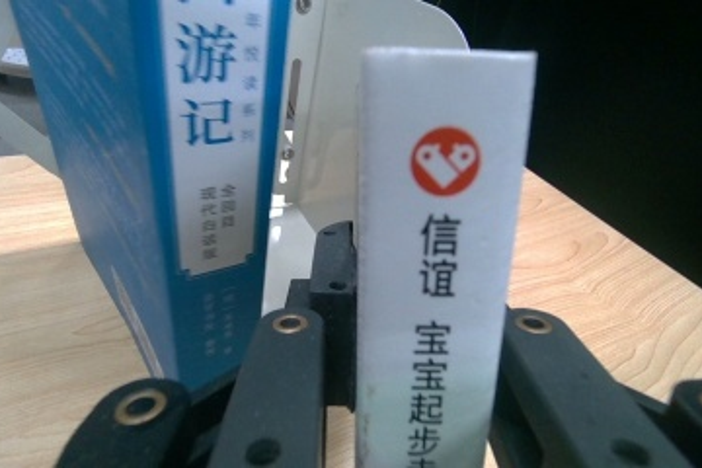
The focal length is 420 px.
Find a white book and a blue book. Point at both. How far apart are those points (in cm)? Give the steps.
White book: pixel (445, 98), depth ≈ 4.8 cm
Blue book: pixel (158, 73), depth ≈ 7.5 cm
Difference in the image plane ≈ 4.6 cm
Depth difference = 7.5 - 4.8 = 2.7 cm
Straight-line distance = sqrt(difference in the image plane^2 + depth difference^2) = sqrt(4.6^2 + 2.7^2) = 5.3 cm
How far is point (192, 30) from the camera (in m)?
0.07
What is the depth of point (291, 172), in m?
0.32
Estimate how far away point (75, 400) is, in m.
0.20
